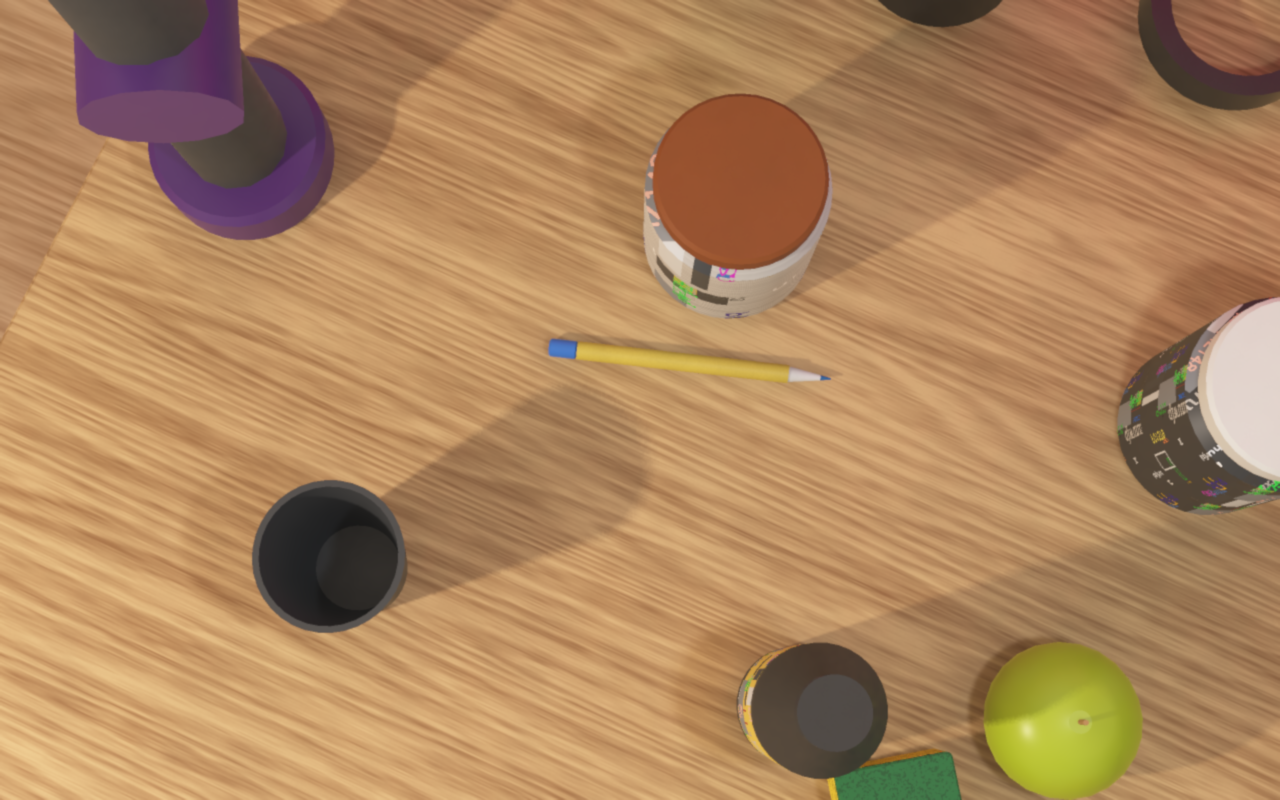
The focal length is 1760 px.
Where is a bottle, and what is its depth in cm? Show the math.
Position in the image: (813, 709)
Opposite edges: (812, 643), (812, 778)
Span in pixels = 778 - 643 = 135 px
True span ≈ 5.6 cm
Distance = focal length * true span / span in pixels = 1760 * 5.6 / 135 = 73.0 cm
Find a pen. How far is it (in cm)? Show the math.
Position in the image: (679, 361)
Opposite edges: (549, 347), (830, 378)
Span in pixels = sqrt((830 - 549)^2 + (378 - 347)^2) = 283 px
True span ≈ 14.1 cm
Distance = focal length * true span / span in pixels = 1760 * 14.1 / 283 = 87.7 cm
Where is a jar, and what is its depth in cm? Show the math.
Position in the image: (735, 205)
Opposite edges: (647, 168), (817, 241)
Span in pixels = sqrt((817 - 647)^2 + (241 - 168)^2) = 185 px
True span ≈ 8.5 cm
Distance = focal length * true span / span in pixels = 1760 * 8.5 / 185 = 80.9 cm
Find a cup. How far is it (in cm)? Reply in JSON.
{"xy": [329, 556], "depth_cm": 86.9}
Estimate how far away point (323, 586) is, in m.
0.867
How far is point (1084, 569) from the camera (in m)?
0.874
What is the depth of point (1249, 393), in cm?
75.2
